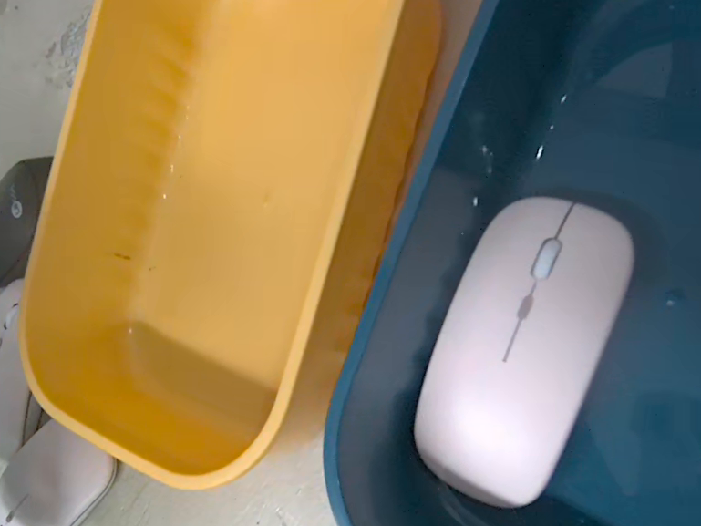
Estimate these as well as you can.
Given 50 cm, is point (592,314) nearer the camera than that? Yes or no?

Yes

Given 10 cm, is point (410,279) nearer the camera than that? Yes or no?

No

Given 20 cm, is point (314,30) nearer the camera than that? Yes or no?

No

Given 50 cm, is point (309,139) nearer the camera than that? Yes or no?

Yes

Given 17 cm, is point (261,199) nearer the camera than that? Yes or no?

No

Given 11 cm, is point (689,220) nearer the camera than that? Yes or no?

No

